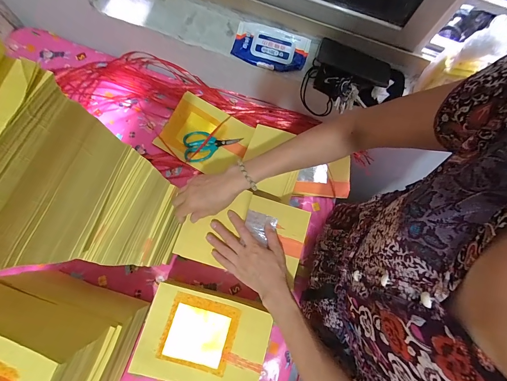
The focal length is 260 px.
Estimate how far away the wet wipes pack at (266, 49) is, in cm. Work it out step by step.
Endpoints: (234, 39), (306, 59)
Actual size ≈ 17.4 cm
Size in pixels = √((306 − 234)² + (59 − 39)²) = 75 px
Depth = focal length × actual size / size in pixels = 260 × 17.4 / 75 = 60.3 cm
